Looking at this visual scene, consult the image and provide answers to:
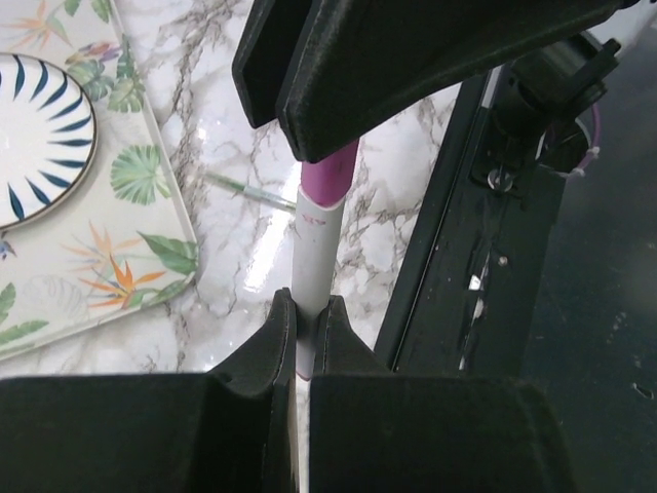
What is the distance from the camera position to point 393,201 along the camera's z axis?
1.491 ft

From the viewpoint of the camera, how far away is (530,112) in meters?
0.441

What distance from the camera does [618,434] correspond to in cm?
40.6

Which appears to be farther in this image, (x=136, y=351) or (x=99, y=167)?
(x=99, y=167)

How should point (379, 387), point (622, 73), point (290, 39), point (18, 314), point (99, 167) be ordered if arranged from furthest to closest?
1. point (622, 73)
2. point (99, 167)
3. point (18, 314)
4. point (290, 39)
5. point (379, 387)

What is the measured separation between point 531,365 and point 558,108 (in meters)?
0.262

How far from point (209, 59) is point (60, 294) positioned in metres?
0.312

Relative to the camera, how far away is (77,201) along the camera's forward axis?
40.4cm

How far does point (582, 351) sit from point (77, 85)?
606 mm

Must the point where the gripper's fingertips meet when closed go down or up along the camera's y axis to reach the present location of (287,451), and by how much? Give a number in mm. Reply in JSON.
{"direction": "down", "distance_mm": 18}

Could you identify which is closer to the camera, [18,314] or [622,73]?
[18,314]

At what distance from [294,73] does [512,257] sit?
0.435m

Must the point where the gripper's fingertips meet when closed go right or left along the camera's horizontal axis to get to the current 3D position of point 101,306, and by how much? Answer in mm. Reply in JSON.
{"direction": "left", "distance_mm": 213}

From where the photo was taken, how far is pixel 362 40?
7.0cm

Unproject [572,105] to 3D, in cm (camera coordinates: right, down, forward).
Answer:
(23.4, -14.2, 38.6)

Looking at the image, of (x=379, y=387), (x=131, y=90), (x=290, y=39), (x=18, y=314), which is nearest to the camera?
(x=379, y=387)

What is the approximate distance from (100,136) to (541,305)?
1.682ft

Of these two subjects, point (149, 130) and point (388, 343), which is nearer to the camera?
point (388, 343)

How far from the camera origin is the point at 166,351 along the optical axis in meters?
0.379

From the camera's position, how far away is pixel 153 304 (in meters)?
0.388

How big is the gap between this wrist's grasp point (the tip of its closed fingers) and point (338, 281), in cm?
27.1

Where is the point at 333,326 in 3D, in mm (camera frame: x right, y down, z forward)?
(0, 20, 107)

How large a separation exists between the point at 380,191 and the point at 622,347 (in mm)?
315

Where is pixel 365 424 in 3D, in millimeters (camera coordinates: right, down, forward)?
(3, 14, 32)

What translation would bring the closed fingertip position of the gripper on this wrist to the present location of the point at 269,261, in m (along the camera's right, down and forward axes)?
(-0.058, -0.008, 0.268)

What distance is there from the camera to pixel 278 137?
1.511 ft

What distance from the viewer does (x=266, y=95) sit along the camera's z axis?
87mm
